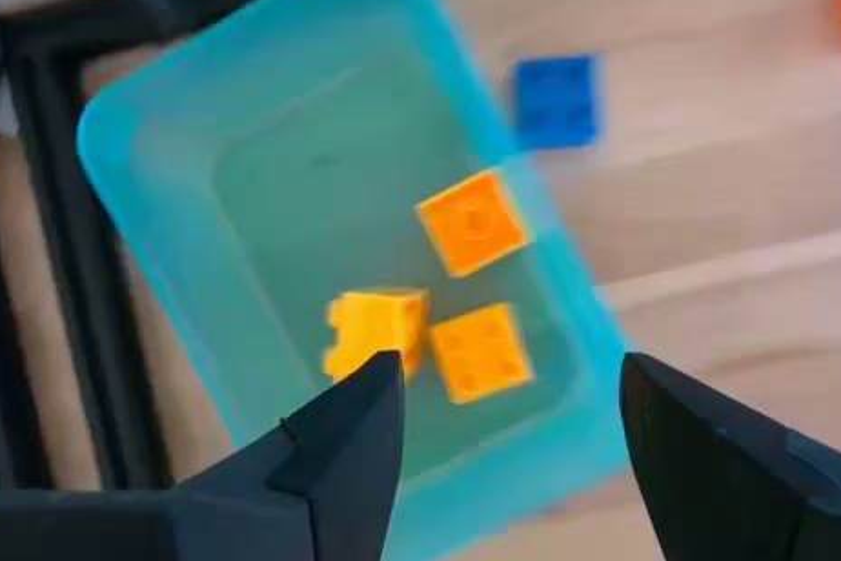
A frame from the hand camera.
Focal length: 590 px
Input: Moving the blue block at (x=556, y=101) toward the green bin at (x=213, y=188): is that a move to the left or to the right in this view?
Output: left
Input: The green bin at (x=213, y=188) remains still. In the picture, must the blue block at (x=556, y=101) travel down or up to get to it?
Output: down
